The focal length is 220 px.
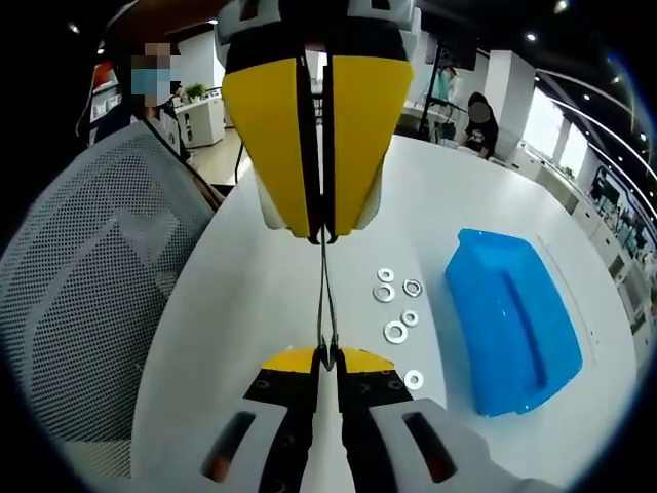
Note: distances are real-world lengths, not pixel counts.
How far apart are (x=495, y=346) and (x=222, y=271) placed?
238 millimetres

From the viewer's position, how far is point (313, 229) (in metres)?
0.054

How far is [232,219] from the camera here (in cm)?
24.2

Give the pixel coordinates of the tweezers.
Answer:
(325,293)

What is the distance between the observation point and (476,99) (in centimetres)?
125.7

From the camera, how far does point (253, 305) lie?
0.545ft

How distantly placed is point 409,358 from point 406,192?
25.5 centimetres

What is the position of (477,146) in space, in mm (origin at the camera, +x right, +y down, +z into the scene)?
(1433, -1020, 1574)

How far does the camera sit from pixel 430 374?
0.435ft

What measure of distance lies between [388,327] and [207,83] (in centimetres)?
504.9

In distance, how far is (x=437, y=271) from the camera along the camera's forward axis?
8.16 inches

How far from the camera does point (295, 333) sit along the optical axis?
0.502 ft

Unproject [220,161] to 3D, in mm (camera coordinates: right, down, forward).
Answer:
(-1281, -1038, 2141)

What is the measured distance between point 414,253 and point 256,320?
0.563ft

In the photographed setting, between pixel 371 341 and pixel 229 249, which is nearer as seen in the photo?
pixel 371 341

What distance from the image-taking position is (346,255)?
0.214 meters

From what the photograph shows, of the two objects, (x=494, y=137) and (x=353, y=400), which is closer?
(x=353, y=400)

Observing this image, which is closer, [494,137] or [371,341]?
[371,341]
